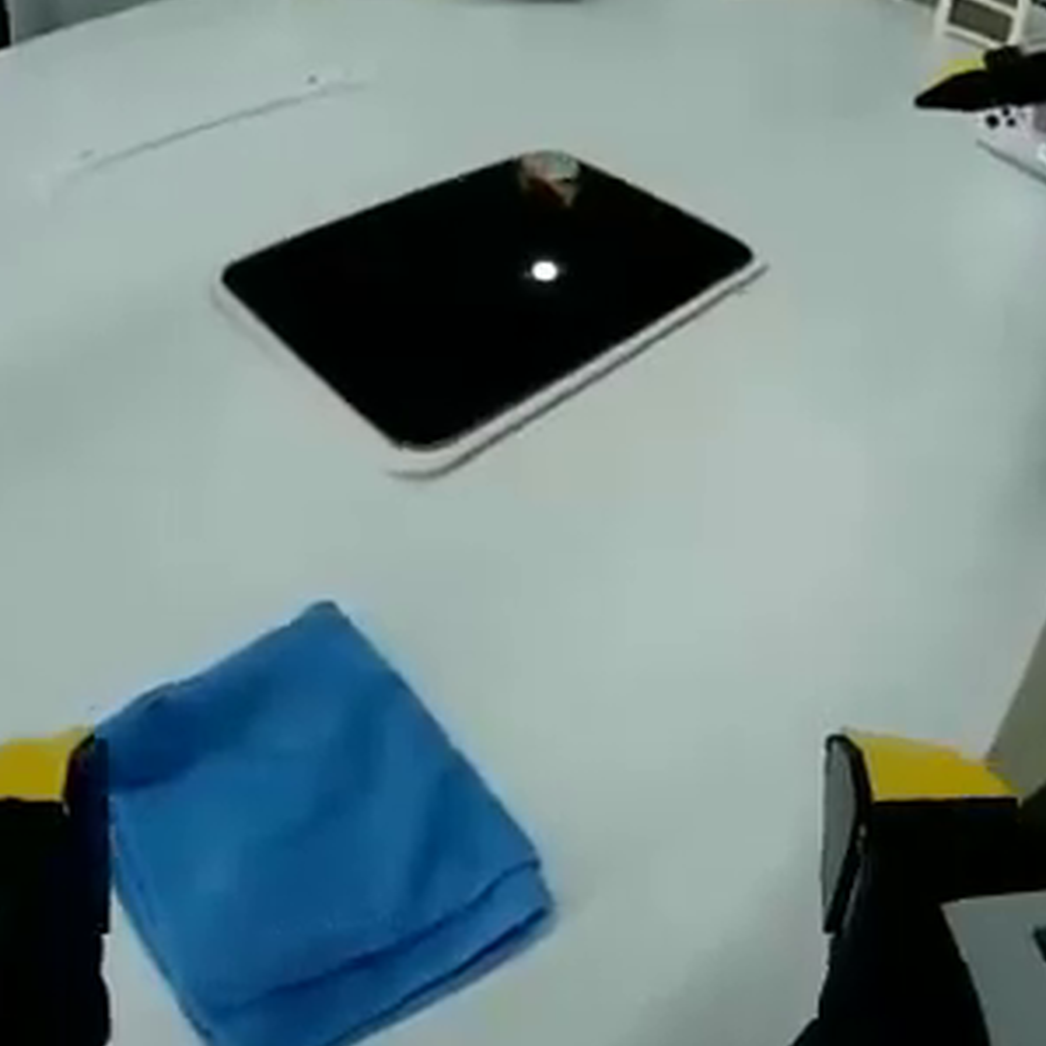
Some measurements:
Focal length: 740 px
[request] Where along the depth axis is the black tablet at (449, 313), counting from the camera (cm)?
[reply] 31.9
